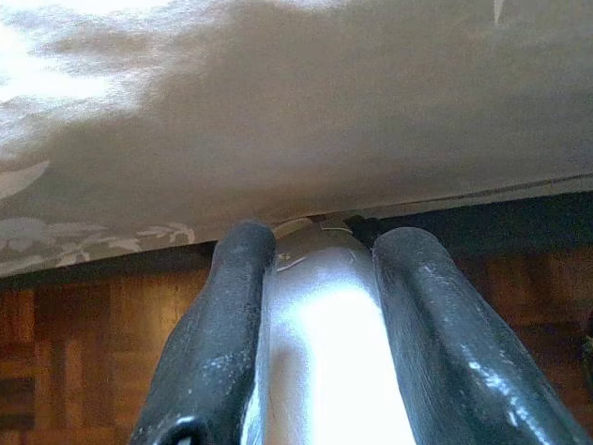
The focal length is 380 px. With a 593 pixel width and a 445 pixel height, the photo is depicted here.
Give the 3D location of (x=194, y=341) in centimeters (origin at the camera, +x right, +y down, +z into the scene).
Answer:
(-1.6, 1.9, 5.9)

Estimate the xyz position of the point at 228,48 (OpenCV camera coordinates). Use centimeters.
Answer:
(-2.0, -5.2, 11.3)

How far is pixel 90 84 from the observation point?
123 millimetres

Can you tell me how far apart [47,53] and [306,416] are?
5.14 inches

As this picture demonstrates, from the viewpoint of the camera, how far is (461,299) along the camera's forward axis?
65 mm

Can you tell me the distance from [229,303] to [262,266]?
0.014m

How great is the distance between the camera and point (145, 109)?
13.0cm

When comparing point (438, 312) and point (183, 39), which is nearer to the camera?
point (438, 312)

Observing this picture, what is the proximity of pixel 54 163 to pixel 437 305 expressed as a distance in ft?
0.501

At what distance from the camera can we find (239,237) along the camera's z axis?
8.5 cm

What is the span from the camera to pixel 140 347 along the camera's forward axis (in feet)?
2.072

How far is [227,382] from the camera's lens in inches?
2.15

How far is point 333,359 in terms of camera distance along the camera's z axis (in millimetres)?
107

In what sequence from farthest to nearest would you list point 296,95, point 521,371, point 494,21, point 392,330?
point 296,95, point 494,21, point 392,330, point 521,371

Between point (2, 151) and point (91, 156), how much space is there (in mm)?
29

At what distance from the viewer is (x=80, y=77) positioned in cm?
12.1

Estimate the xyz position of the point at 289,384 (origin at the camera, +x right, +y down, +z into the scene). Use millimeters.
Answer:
(-2, 47, 110)

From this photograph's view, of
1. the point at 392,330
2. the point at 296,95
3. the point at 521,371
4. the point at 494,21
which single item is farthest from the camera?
the point at 296,95

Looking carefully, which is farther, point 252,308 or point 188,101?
point 188,101

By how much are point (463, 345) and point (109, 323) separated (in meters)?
0.685

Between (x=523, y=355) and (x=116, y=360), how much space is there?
700mm

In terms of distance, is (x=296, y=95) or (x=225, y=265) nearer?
(x=225, y=265)

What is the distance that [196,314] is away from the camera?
0.065 m
